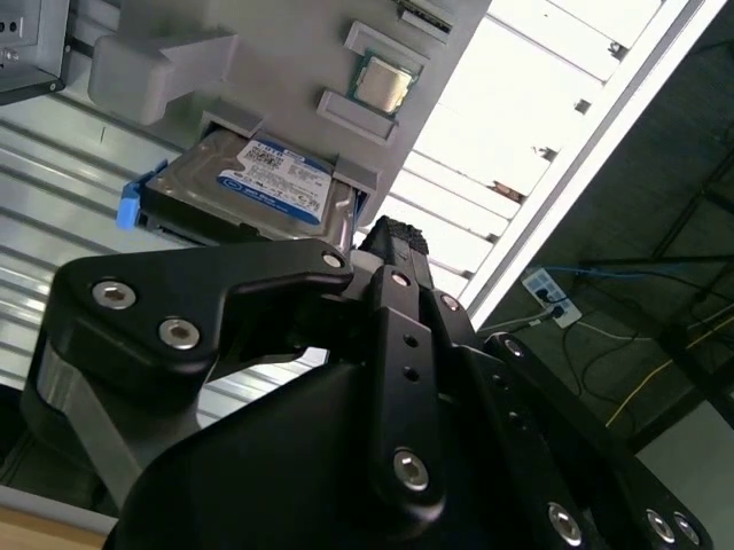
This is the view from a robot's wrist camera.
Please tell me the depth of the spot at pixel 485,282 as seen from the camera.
roughly 41.1 cm
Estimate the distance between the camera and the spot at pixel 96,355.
roughly 6.7 cm
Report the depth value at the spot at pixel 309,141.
roughly 33.9 cm
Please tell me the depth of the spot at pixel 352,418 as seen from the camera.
roughly 7.7 cm
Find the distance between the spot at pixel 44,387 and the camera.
roughly 7.6 cm
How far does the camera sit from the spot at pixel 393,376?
roughly 8.1 cm
